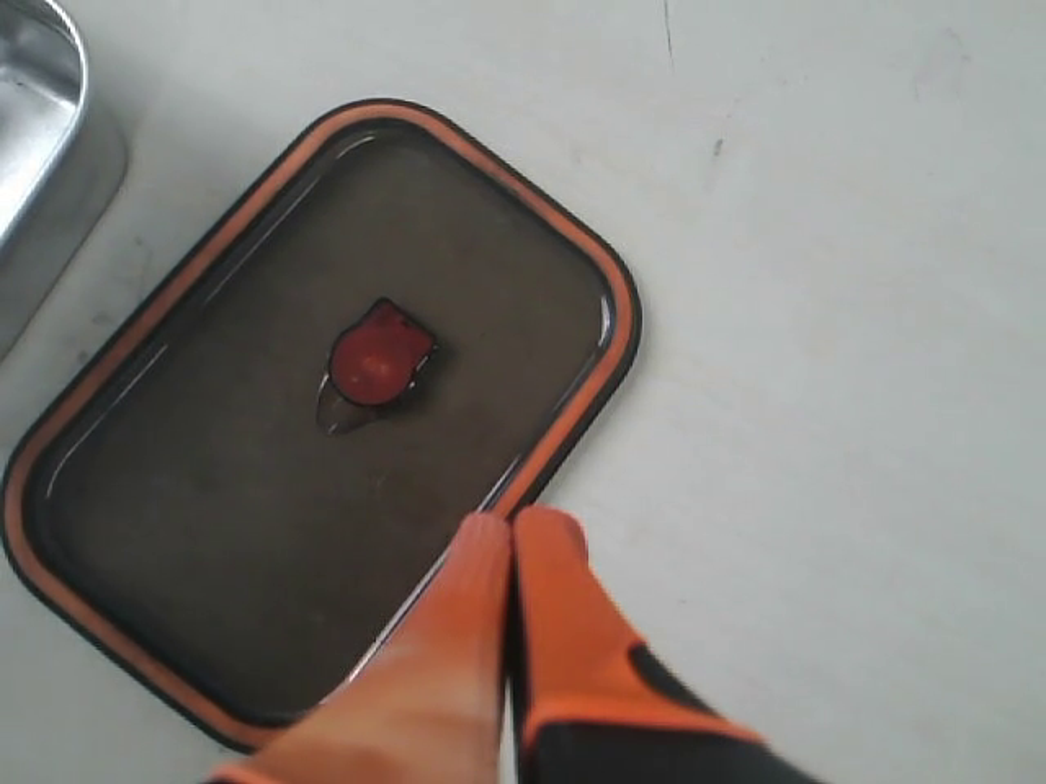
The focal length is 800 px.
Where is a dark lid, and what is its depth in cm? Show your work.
Pixel: (214, 539)
Endpoints: (107, 654), (533, 187)
Apparent span = √((533 − 107)² + (654 − 187)²) = 632 px
Physical span ≈ 22.5 cm
Depth = focal length × physical span / apparent span = 800 × 22.5 / 632 = 28.5 cm
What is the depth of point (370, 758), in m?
0.061
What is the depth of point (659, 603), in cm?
30.3
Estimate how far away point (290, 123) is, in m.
0.321
